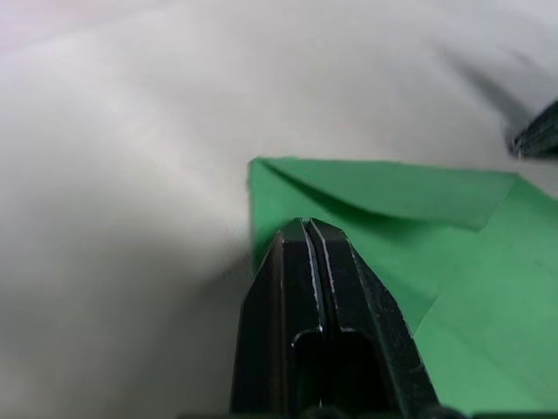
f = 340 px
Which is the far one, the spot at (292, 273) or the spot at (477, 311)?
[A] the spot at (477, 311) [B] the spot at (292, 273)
A
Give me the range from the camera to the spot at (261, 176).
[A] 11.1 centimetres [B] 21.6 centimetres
A
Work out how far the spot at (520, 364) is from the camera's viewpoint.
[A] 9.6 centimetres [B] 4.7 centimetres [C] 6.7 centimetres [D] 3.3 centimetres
A
